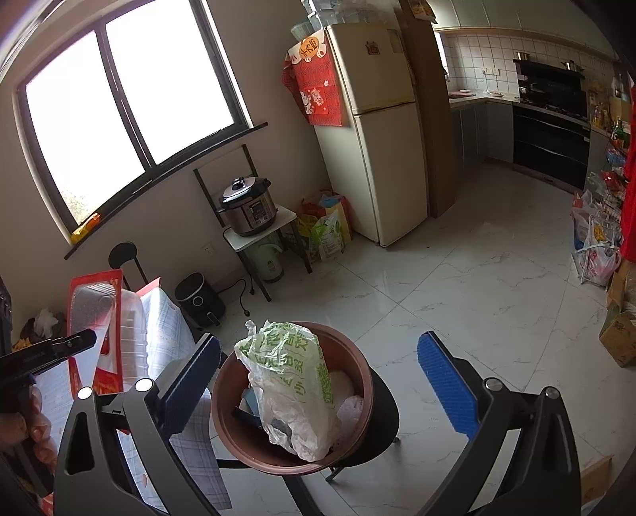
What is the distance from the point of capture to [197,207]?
4.499ft

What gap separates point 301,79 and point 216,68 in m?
0.60

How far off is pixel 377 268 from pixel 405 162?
66.2 cm

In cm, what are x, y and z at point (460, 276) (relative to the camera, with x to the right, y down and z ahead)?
(81.0, 7.1, 120.3)

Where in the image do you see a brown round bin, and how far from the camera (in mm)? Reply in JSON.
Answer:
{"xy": [354, 365], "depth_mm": 353}

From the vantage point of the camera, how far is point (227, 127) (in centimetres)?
138.3

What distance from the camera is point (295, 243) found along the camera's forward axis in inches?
62.30

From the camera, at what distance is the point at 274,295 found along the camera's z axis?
4.992ft

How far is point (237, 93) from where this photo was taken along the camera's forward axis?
1.22 m

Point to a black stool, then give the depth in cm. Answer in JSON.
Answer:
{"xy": [386, 417], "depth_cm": 45.4}

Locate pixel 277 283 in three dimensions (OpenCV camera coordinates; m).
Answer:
(-0.256, 0.125, 1.598)

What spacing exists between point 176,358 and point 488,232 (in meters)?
1.79

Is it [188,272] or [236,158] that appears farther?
[188,272]

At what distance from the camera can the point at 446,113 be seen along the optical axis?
1.24 metres

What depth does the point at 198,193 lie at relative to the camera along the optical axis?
1337mm

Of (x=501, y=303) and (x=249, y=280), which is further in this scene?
(x=249, y=280)

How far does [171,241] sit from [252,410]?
1.35 metres

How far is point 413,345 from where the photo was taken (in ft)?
3.32
